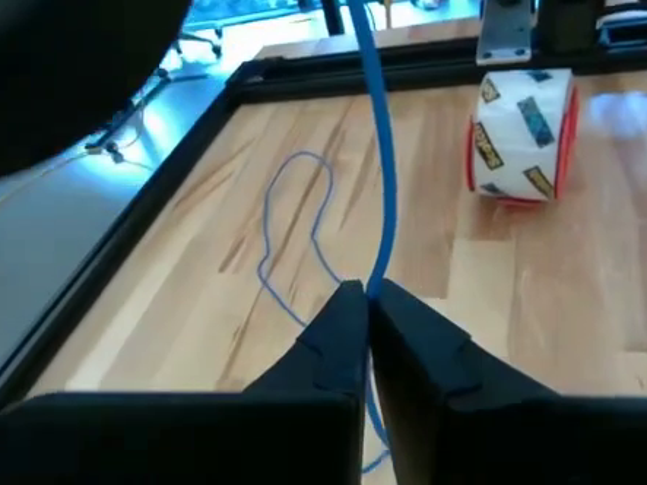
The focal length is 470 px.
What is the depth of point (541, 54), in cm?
44.7
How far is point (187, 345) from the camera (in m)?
0.322
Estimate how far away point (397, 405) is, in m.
0.078
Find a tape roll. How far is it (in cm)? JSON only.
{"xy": [523, 124], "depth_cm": 27.6}
